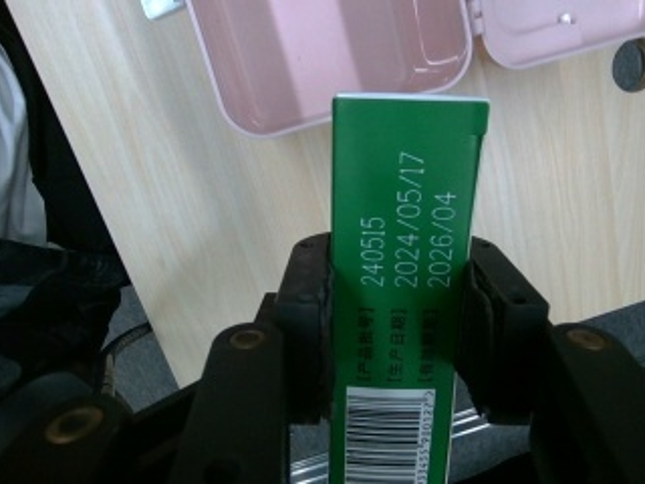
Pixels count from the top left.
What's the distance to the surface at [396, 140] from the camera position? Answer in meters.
Approximately 0.080 m.
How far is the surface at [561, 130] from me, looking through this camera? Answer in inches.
Approximately 15.9 in.
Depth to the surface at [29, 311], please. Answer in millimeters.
It's about 459 mm away.
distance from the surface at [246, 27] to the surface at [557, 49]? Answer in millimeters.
That's roughly 242 mm.
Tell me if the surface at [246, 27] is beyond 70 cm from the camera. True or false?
false
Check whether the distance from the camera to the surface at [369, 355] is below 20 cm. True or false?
true
